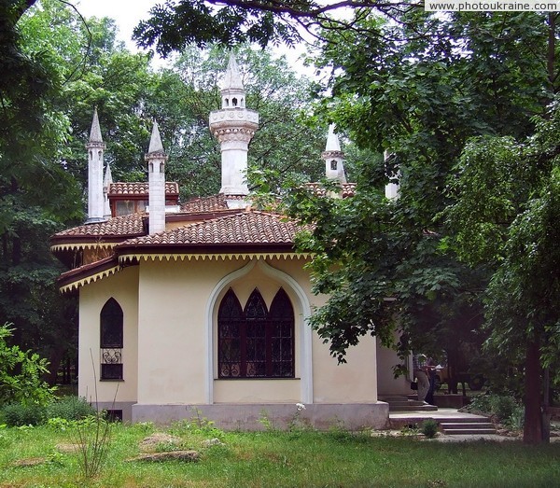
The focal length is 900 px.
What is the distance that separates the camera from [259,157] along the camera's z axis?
1683 inches

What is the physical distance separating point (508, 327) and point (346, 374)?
6.88 m

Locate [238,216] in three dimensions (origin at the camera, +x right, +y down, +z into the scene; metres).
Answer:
(-1.03, -0.67, 22.28)

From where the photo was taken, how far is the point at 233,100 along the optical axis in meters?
28.0

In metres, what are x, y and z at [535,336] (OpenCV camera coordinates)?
(3.90, 1.41, 13.74)

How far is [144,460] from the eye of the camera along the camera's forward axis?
1361 cm

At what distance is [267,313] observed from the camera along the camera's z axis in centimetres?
2092

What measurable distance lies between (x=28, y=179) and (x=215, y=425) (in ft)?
36.8

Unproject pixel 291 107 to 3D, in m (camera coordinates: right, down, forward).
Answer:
(0.58, -6.75, 44.53)

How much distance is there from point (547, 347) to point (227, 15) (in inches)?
261

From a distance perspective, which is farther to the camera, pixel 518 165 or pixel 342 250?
pixel 342 250

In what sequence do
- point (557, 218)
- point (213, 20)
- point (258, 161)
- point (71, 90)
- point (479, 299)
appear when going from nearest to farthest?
point (557, 218) → point (213, 20) → point (479, 299) → point (71, 90) → point (258, 161)

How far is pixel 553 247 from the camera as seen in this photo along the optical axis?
29.6 ft

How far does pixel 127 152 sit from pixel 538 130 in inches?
1194

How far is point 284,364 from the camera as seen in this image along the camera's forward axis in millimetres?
20719

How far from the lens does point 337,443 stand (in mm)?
16266

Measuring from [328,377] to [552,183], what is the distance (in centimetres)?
1234

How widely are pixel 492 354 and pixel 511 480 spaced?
4.69 meters

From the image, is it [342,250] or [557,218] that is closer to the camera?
[557,218]

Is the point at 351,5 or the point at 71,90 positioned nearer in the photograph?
the point at 351,5

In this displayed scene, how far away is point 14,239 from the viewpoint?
106 ft

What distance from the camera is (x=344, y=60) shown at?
50.0 ft

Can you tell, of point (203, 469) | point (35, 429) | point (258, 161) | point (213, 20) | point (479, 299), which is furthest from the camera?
point (258, 161)
